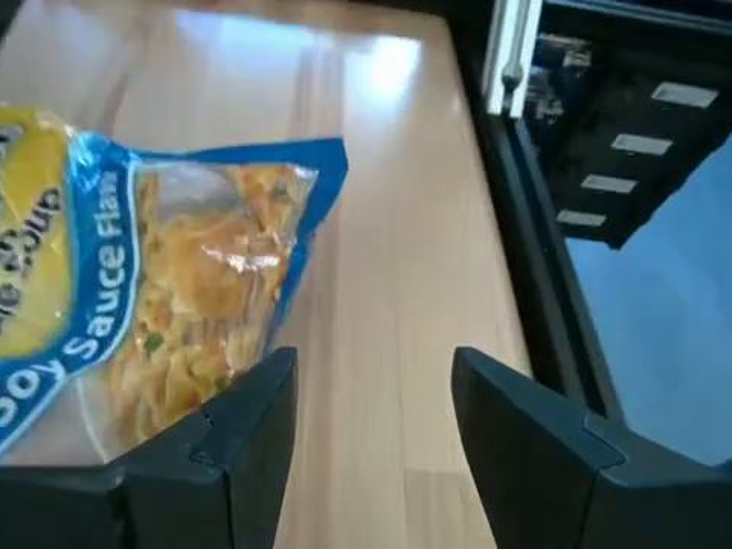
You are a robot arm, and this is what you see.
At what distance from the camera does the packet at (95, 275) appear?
About 12.3 centimeters.
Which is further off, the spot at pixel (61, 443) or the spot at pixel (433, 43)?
The spot at pixel (433, 43).
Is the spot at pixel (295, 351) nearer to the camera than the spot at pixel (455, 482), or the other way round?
The spot at pixel (295, 351).
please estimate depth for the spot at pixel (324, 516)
About 13.6 centimeters.
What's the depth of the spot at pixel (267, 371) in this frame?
About 9.0 centimeters.
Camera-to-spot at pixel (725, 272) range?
About 161.1 centimeters.
